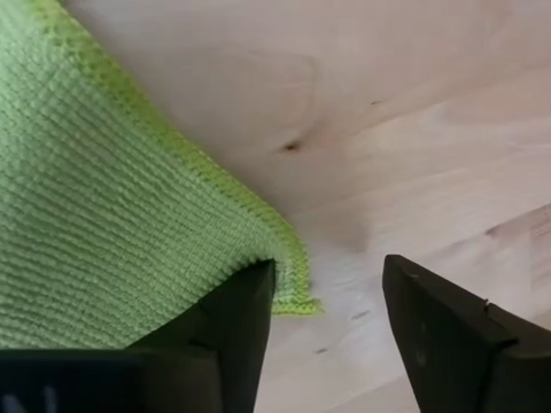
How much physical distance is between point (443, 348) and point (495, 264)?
0.06 metres

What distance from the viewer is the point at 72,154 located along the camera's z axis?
80 millimetres

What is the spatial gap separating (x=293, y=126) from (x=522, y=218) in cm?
7.7

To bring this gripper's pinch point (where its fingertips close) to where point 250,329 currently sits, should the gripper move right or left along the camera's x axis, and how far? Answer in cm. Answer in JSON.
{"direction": "left", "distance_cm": 1.9}

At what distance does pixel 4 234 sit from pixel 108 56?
0.04 metres

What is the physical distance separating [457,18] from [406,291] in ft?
0.22

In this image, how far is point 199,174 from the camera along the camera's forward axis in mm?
87

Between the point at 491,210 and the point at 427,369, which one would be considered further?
the point at 491,210

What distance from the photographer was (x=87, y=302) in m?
0.09

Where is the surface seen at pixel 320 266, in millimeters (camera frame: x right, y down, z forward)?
(13, 17, 102)

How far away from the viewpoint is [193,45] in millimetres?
80

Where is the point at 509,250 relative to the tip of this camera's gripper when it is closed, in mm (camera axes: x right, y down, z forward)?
(59, -7, 4)

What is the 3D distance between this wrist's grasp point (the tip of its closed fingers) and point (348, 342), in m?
0.02

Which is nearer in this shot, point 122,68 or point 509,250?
point 122,68

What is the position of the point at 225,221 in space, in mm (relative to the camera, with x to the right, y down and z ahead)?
(-12, 4, 91)

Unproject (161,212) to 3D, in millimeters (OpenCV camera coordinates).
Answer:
(-27, 2, 88)

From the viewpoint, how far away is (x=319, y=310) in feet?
0.35

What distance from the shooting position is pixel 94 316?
0.302 feet

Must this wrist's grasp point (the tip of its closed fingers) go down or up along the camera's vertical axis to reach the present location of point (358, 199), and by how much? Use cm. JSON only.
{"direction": "up", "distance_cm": 2.2}

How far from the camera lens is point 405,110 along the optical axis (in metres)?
0.09

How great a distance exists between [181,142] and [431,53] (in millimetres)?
63

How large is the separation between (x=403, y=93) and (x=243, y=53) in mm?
40

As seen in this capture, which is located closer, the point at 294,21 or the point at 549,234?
the point at 294,21

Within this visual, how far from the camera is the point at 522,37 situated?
91mm

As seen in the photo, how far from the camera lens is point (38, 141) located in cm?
7.7
